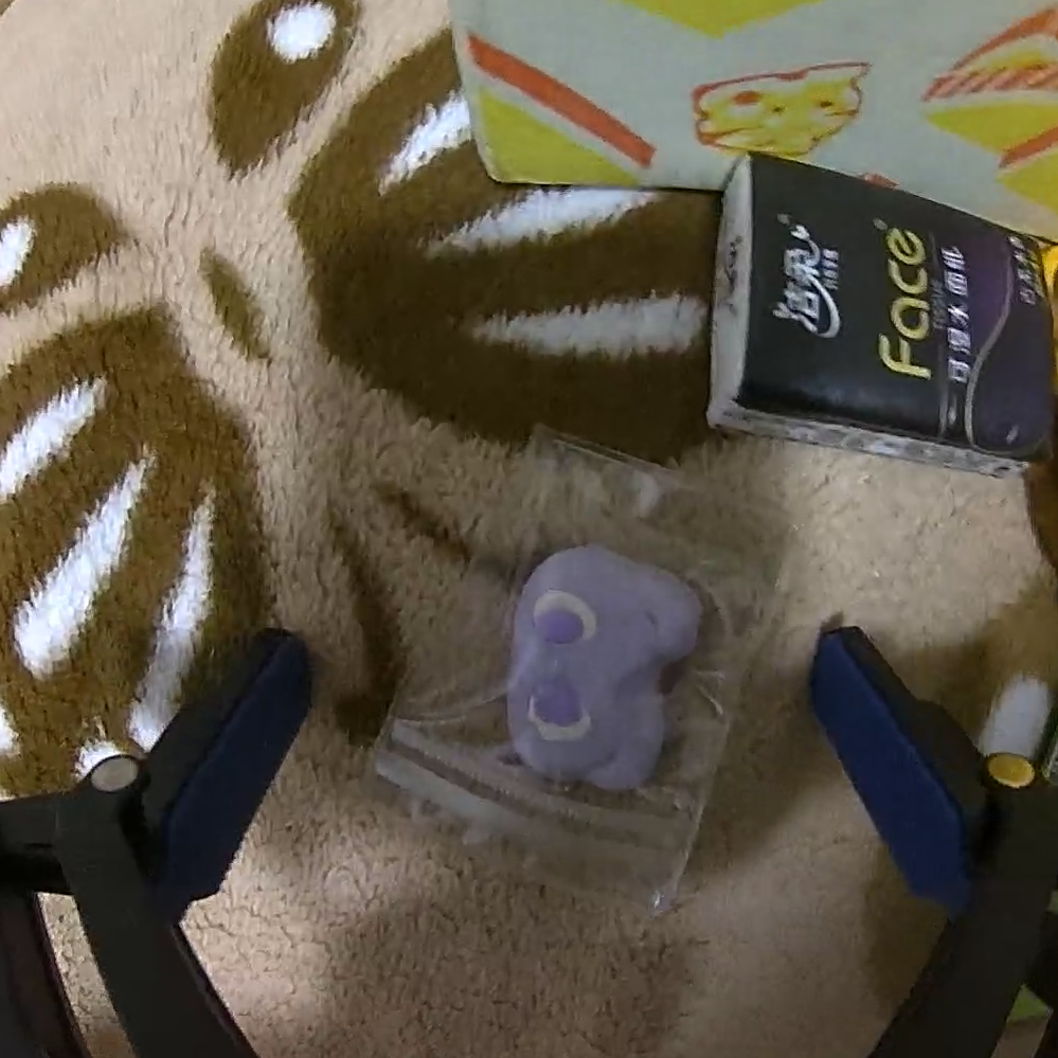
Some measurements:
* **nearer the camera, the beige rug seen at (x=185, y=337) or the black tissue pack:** The black tissue pack.
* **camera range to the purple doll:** 10 centimeters.
